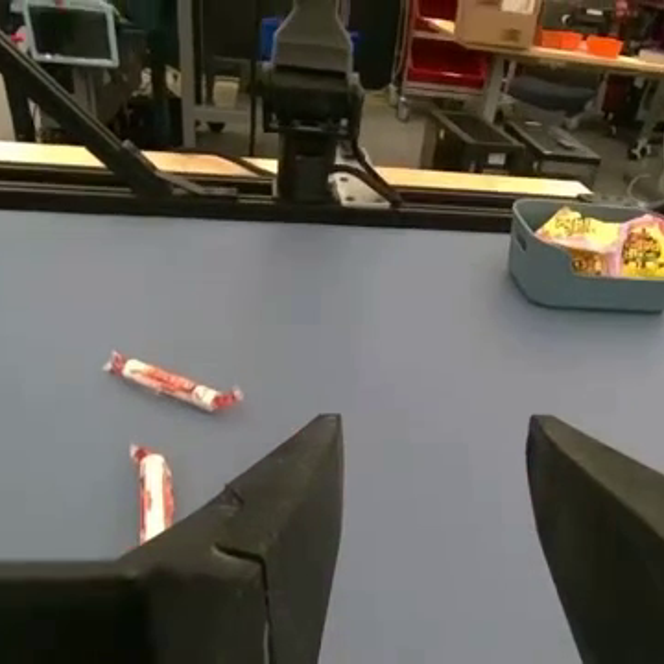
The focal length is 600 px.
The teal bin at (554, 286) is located 412 mm from the end effector's fingertips.
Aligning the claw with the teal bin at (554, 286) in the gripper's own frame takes 130 mm right and 82 mm down.
